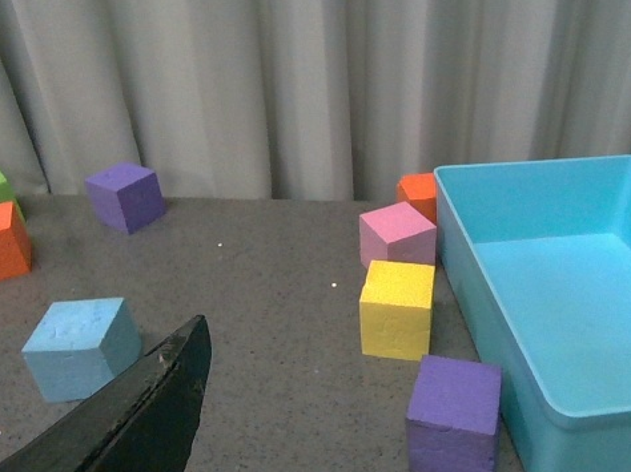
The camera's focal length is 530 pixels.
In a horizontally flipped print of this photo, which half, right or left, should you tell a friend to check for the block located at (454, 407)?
left
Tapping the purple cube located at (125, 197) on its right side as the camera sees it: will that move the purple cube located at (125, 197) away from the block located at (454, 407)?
yes
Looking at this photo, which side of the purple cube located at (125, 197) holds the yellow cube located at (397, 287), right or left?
right
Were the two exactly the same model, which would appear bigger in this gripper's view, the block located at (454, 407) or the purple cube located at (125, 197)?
the block
